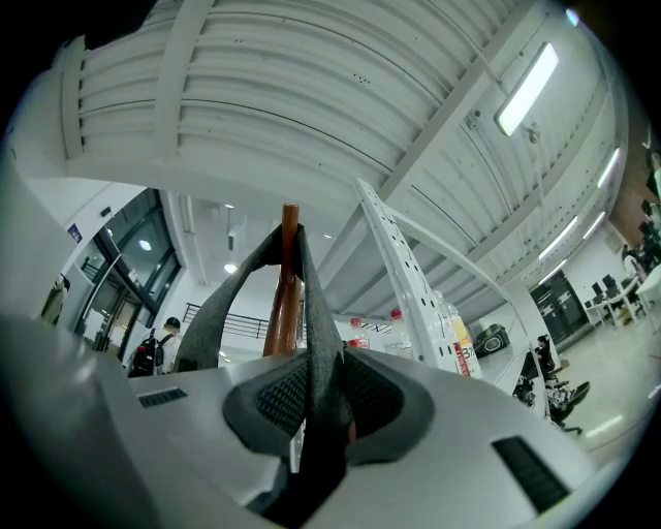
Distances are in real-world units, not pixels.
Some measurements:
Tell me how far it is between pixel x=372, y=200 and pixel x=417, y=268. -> Approximately 0.192 m.
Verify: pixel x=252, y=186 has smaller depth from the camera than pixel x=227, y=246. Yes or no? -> Yes.
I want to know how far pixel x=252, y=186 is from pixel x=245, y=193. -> Approximately 0.085 m.
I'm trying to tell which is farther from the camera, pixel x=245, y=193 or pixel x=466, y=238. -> Pixel x=466, y=238.
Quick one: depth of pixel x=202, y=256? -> Approximately 4.011 m.
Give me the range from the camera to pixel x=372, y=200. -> Approximately 0.329 m.
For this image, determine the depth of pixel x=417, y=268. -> Approximately 0.216 m.
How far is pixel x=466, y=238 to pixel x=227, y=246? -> Approximately 5.173 m.
